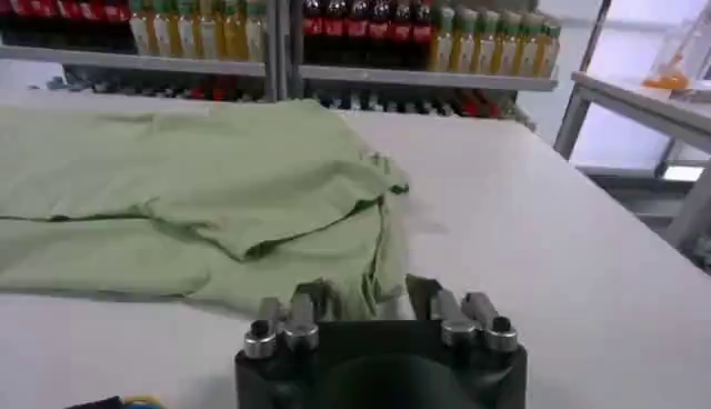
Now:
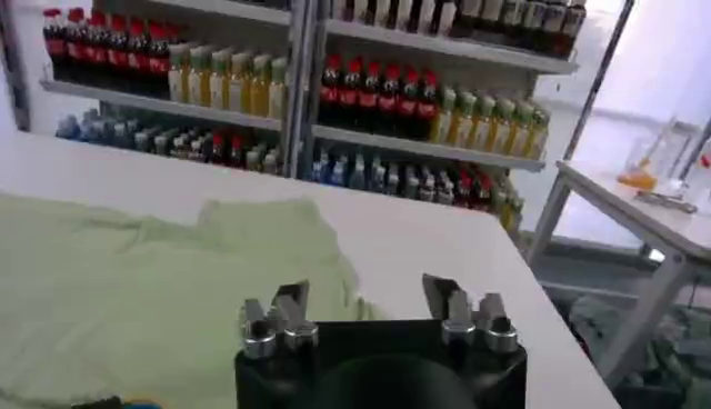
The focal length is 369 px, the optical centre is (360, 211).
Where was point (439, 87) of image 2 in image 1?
[434, 6]
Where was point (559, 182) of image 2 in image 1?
[575, 98]
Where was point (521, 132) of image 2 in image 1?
[529, 48]
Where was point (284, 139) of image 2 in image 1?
[270, 84]
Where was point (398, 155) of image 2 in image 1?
[395, 92]
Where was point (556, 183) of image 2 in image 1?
[571, 100]
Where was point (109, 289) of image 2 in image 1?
[54, 231]
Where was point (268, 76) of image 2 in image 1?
[243, 13]
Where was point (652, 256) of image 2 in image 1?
[668, 175]
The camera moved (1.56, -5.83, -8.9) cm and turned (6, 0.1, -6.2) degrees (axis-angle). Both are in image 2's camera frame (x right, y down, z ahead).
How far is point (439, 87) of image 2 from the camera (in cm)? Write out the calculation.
In image 1: (434, 6)
Lens distortion: small
With the camera's turn undone = (434, 6) rotated by (-6, -0.1, 6.2) degrees = (448, 62)
Shift in y = 62 - 87 = -25 px
Pixels from centre = 62 - 211 = -149 px
Depth = (focal length * move down - pixels from centre * move ahead) / shift = (369 * (-5.83) - (-149) * (-8.9)) / (-25) = (-2151.27 - 1326.1) / (-25) = -3477.37 / (-25) = 139.1 cm
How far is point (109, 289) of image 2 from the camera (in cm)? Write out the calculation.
In image 1: (54, 231)
Lens distortion: small
With the camera's turn undone = (54, 231) rotated by (-6, -0.1, 6.2) degrees = (48, 236)
Shift in x = 48 - 109 = -61 px
Pixels from centre = 48 - 360 = -312 px
Depth = (focal length * move right - pixels from centre * move ahead) / shift = (369 * 1.56 - (-312) * (-8.9)) / (-61) = (575.64 - 2776.8) / (-61) = -2201.16 / (-61) = 36.1 cm
